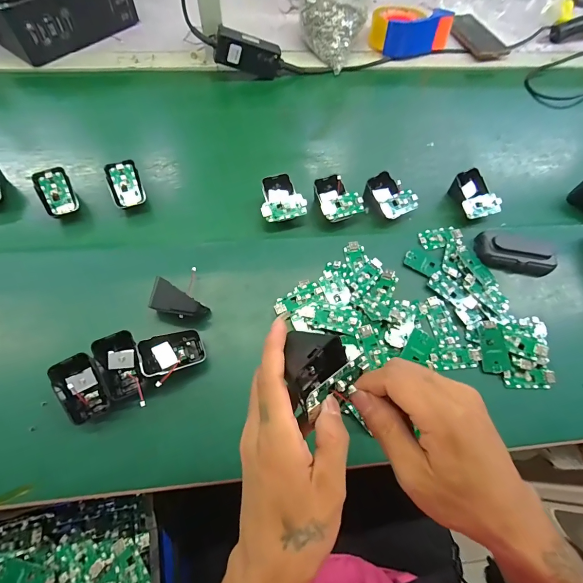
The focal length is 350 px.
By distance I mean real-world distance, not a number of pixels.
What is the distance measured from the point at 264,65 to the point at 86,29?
35.0 centimetres

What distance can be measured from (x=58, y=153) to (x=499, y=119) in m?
0.78

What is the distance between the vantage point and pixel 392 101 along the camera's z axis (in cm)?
63.4

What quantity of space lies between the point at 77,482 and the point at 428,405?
36.6cm

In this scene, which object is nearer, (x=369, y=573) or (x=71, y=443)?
(x=71, y=443)

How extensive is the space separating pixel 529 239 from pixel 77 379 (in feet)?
2.05

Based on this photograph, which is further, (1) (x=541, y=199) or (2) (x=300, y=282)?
(1) (x=541, y=199)

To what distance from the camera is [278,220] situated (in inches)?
19.52

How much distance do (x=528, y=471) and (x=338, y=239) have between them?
86.3 cm

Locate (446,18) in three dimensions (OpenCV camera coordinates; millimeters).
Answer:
(302, -530, 677)

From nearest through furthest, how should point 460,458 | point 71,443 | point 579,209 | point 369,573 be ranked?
1. point 460,458
2. point 71,443
3. point 369,573
4. point 579,209

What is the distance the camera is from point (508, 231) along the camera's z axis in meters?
0.53

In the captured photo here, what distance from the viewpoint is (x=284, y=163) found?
2.348 ft

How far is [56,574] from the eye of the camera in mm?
414

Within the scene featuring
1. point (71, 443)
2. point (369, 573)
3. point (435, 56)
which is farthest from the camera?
point (435, 56)

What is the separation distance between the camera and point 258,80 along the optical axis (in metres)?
0.67

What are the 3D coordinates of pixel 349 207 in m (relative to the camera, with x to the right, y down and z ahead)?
(0.083, -0.122, 0.504)

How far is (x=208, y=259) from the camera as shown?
0.47m

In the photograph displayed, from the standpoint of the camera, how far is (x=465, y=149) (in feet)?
1.98

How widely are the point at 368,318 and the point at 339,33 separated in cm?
57.2

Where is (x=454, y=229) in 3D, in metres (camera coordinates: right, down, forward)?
(0.244, -0.093, 0.521)

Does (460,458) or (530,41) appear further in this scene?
(530,41)

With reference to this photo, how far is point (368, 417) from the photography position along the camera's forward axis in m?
0.23
